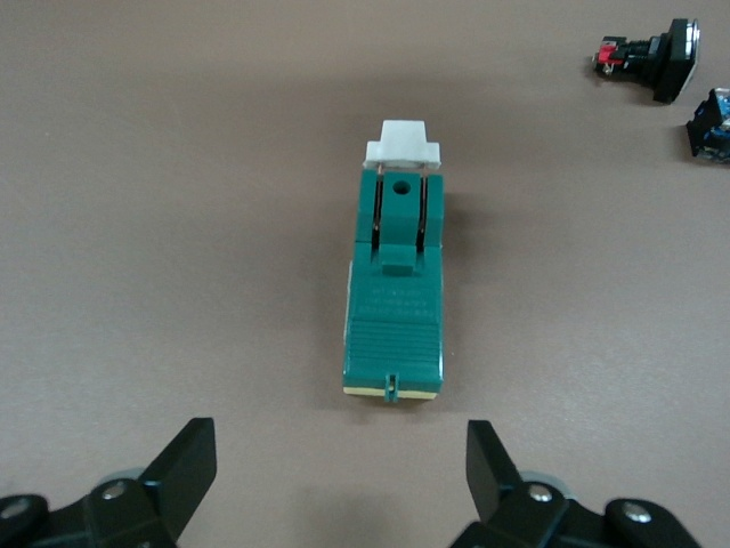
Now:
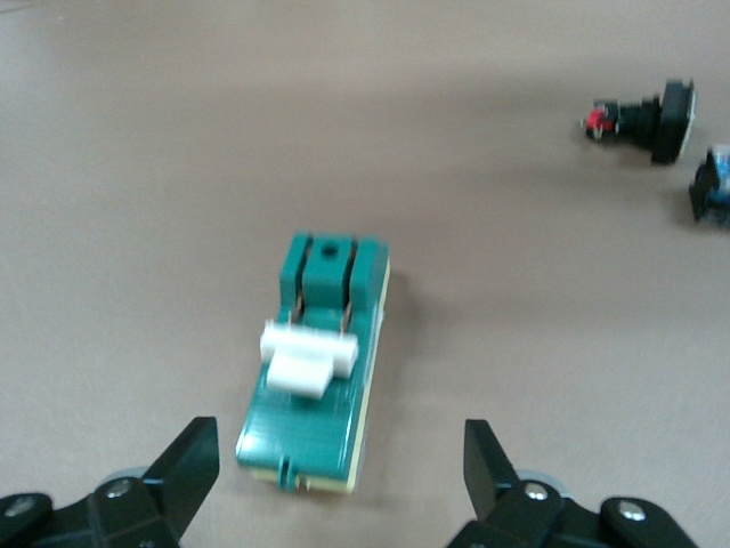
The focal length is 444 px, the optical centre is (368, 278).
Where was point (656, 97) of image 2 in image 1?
[664, 37]
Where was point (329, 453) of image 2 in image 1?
[426, 368]
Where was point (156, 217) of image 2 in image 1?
[181, 150]
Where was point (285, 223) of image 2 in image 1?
[321, 157]
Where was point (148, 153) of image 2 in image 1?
[152, 78]
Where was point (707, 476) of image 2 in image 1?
[708, 367]
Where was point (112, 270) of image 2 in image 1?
[148, 207]
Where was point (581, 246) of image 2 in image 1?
[599, 179]
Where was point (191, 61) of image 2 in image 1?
out of view
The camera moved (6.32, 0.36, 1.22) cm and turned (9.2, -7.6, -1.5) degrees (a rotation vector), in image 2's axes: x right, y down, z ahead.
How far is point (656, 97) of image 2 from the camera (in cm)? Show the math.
In image 1: (664, 37)
Lens distortion: small
Corrected for the turn = (664, 37) rotated by (-9.2, 7.6, 1.5) degrees = (737, 112)
Parallax in x = 737 - 656 = 81 px
Pixels from centre = 737 - 368 = 369 px
Depth = (focal length * move right - pixels from centre * move ahead) / parallax = (444 * 6.32 - 369 * 1.22) / 81 = (2806.08 - 450.18) / 81 = 2355.9 / 81 = 29.1 cm
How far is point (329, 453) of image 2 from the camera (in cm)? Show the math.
In image 1: (426, 368)
Lens distortion: small
Corrected for the turn = (426, 368) rotated by (-9.2, 7.6, 1.5) degrees = (488, 452)
Parallax in x = 488 - 329 = 159 px
Pixels from centre = 488 - 368 = 120 px
Depth = (focal length * move right - pixels from centre * move ahead) / parallax = (444 * 6.32 - 120 * 1.22) / 159 = (2806.08 - 146.4) / 159 = 2659.68 / 159 = 16.7 cm
